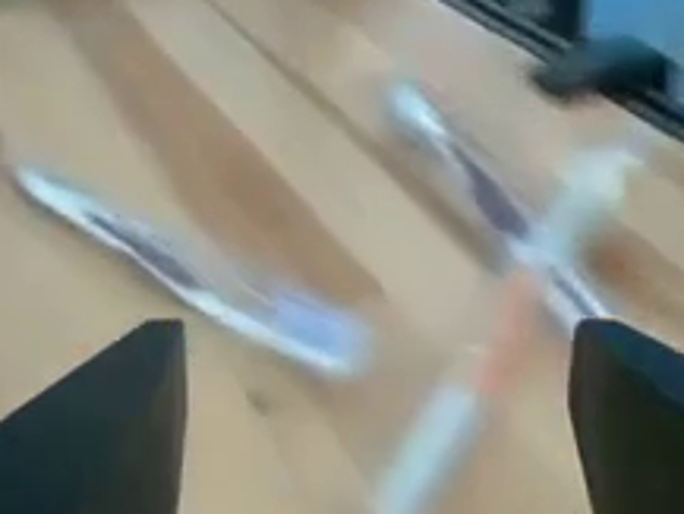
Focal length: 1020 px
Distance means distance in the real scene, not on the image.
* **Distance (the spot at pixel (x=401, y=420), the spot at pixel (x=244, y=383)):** 5.0 centimetres
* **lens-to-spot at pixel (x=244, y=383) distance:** 30.9 centimetres
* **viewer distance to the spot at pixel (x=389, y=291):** 33.9 centimetres
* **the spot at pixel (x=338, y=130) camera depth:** 42.4 centimetres
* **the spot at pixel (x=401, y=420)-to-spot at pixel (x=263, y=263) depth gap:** 6.3 centimetres
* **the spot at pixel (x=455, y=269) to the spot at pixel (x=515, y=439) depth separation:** 6.2 centimetres
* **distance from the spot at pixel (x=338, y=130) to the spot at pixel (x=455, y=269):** 10.4 centimetres
